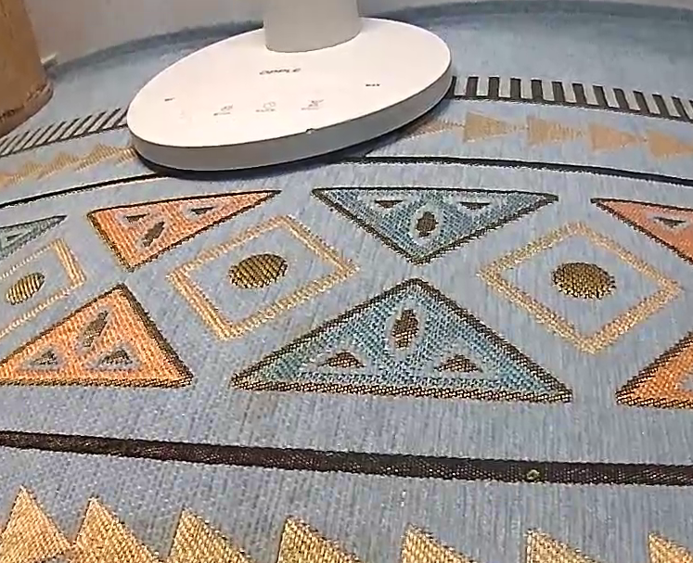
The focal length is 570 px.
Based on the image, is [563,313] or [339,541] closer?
[339,541]

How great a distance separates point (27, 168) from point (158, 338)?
7.49 inches

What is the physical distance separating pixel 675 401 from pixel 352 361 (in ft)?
0.278

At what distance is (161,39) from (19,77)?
0.335 feet

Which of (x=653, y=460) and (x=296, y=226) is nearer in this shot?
(x=653, y=460)

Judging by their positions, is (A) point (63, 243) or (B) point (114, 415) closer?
(B) point (114, 415)

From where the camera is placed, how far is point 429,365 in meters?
0.143

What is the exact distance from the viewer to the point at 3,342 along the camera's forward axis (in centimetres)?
17.8

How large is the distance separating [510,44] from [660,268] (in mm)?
199

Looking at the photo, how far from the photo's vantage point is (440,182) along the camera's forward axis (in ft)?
0.668

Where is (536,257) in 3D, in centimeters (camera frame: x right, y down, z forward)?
(5.8, -0.9, 16.9)

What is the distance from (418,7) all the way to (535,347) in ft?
0.874

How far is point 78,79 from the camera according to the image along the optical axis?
1.224 ft

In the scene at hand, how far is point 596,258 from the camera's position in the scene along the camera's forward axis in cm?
16.6

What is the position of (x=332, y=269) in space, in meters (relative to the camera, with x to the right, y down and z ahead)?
(-0.004, -0.004, 0.175)

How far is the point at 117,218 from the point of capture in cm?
21.9

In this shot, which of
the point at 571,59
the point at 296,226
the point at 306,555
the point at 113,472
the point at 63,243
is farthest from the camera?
the point at 571,59

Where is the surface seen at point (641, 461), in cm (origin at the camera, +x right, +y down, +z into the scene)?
(6.8, 4.0, 11.4)

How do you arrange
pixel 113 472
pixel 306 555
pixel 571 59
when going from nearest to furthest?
pixel 306 555
pixel 113 472
pixel 571 59

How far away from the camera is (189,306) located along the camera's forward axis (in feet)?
0.566

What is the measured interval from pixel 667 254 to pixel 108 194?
221 mm

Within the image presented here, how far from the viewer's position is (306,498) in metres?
0.120

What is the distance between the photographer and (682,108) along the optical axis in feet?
0.801
